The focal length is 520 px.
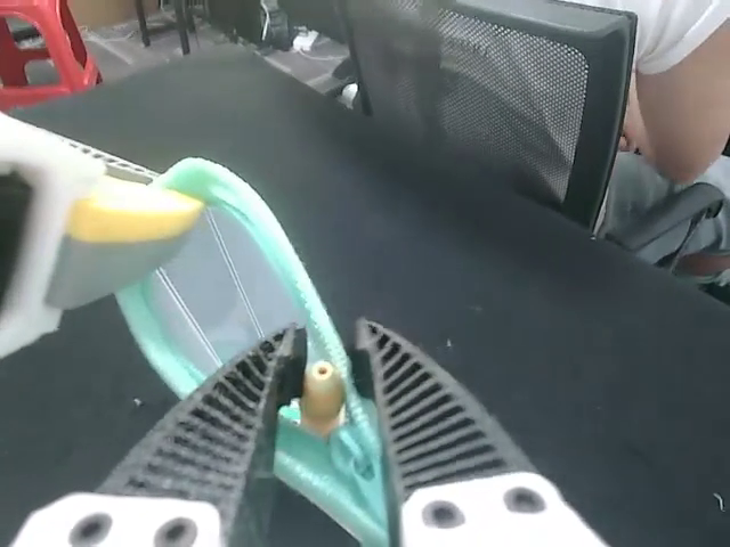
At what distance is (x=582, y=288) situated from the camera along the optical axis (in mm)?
424

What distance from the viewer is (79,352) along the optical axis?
0.358 m

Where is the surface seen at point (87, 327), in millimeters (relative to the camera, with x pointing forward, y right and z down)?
(373, -194, 44)

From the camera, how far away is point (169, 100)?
596 mm

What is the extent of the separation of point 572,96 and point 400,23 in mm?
202

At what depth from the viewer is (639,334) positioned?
0.395m

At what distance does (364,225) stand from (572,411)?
226mm

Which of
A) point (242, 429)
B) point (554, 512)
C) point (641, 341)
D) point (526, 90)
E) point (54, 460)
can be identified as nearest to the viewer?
point (554, 512)

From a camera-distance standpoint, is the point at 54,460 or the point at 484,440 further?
the point at 54,460

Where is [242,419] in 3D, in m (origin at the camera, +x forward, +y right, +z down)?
(0.100, -0.022, 0.030)

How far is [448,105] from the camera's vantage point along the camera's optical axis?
1.928ft

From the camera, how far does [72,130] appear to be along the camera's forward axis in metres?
0.543

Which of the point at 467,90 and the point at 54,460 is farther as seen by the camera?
the point at 467,90

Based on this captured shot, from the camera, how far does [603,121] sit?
47.3cm

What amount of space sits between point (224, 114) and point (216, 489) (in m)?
0.555

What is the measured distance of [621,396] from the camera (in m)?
0.356

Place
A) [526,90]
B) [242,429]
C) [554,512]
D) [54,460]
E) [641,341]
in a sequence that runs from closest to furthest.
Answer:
[554,512] → [242,429] → [54,460] → [641,341] → [526,90]

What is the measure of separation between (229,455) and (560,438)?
0.969 ft

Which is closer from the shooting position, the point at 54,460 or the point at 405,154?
the point at 54,460

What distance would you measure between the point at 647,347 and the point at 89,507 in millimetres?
402

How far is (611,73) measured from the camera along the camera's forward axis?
0.438 m

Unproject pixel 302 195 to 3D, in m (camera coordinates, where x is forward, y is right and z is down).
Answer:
(0.492, -0.053, -0.068)

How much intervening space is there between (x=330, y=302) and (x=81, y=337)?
0.178m
